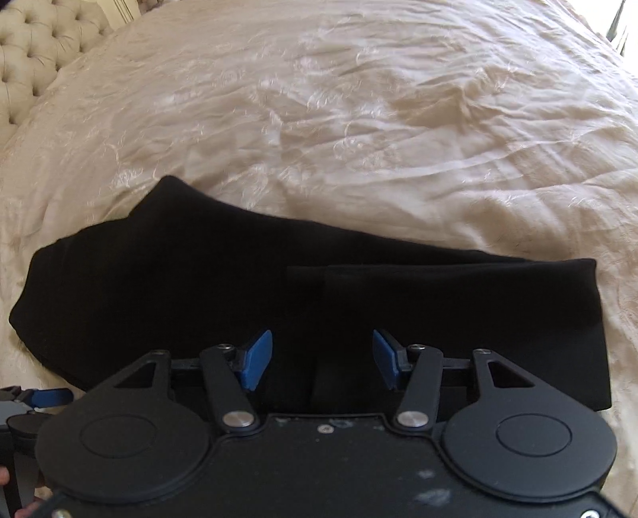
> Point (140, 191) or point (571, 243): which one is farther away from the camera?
point (140, 191)
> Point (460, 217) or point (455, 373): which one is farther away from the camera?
point (460, 217)
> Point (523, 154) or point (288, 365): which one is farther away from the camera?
point (523, 154)
